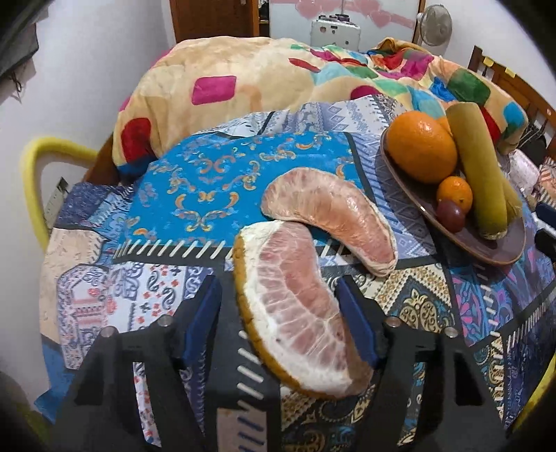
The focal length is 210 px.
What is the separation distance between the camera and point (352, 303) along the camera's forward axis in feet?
0.285

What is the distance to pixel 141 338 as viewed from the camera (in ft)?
0.197

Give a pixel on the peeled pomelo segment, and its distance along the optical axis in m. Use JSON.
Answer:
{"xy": [330, 215], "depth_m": 0.132}

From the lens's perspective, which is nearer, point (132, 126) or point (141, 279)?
point (141, 279)

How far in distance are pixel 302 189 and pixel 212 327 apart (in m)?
0.103

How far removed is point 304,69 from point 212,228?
0.444 m

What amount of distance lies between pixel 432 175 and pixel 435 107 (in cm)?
45.9

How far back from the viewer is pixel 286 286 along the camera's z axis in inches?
4.08

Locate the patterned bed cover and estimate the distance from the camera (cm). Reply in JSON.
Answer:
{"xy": [208, 187], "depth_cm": 16.8}

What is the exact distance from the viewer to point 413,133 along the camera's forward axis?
0.419 ft

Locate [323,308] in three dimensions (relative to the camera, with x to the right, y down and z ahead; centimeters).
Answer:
(2.2, 4.2, 10.0)

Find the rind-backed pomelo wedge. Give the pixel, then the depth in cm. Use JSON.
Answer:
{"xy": [295, 313], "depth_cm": 9.5}

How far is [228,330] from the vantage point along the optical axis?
0.350ft

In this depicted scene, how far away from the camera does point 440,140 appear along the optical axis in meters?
0.120

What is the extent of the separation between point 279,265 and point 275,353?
0.046m

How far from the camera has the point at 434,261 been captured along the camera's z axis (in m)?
0.124

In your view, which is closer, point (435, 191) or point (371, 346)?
point (371, 346)

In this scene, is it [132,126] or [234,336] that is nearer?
[234,336]

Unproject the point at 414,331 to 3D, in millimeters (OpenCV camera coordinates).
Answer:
(54, 42, 65)

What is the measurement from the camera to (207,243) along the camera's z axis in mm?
139
